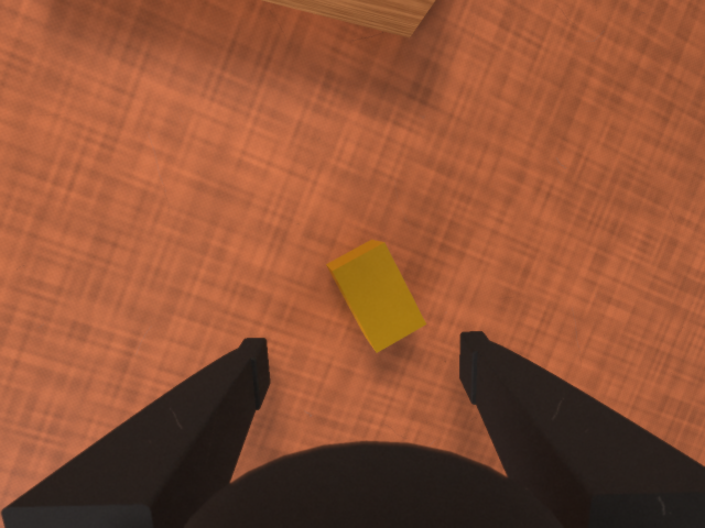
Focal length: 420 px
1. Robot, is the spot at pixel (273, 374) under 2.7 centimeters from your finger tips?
no
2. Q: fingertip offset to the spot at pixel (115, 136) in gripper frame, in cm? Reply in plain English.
You'd move 8.9 centimeters to the left, 7.8 centimeters up and 1.4 centimeters forward.
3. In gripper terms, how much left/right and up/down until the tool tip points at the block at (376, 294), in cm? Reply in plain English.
Shift it 0.4 centimeters to the right and 2.5 centimeters up.
